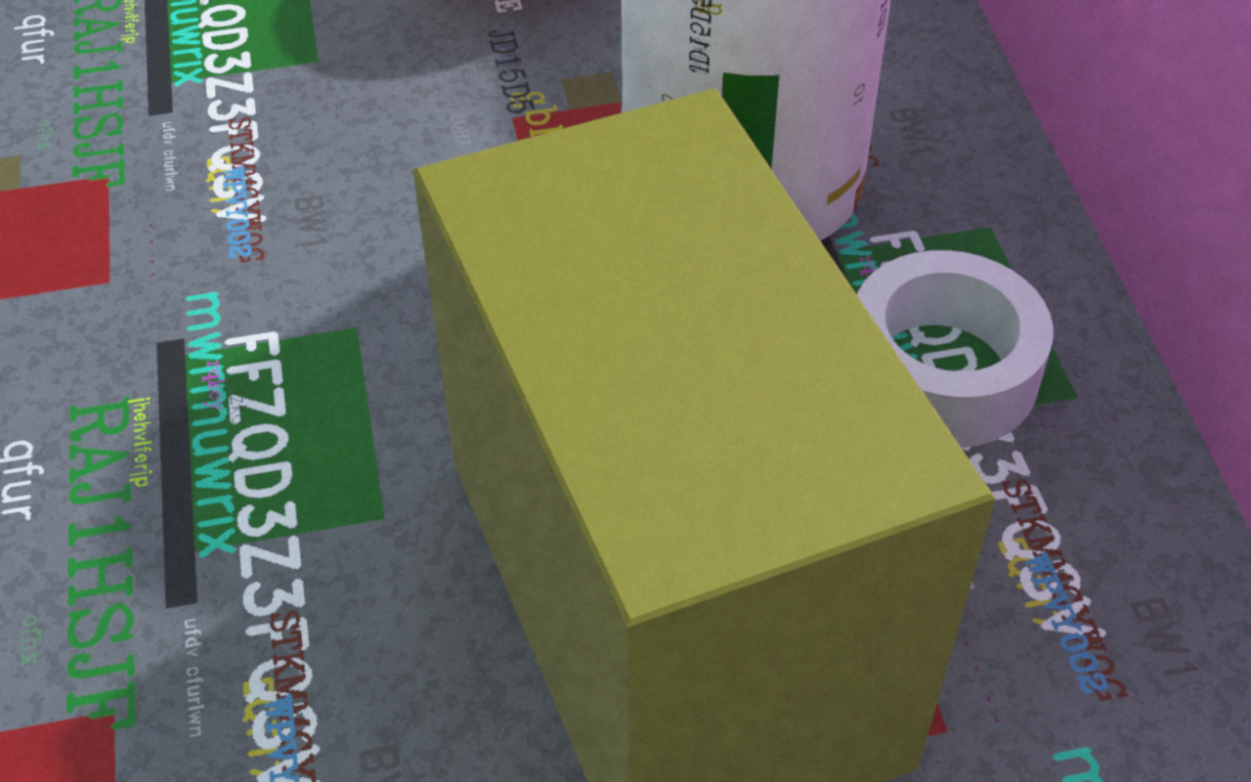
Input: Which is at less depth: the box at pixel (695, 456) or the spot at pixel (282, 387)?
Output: box at pixel (695, 456)
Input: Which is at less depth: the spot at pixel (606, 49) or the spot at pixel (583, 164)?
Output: spot at pixel (583, 164)
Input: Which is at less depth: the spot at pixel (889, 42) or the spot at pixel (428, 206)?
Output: spot at pixel (428, 206)
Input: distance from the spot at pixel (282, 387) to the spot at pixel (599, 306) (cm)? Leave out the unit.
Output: 13.9
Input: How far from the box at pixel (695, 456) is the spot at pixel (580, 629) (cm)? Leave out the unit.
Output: 4.2
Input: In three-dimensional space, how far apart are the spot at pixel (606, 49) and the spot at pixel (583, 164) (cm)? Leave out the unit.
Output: 18.3
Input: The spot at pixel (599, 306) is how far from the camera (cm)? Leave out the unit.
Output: 28.3
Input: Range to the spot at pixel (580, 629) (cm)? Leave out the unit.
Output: 28.2
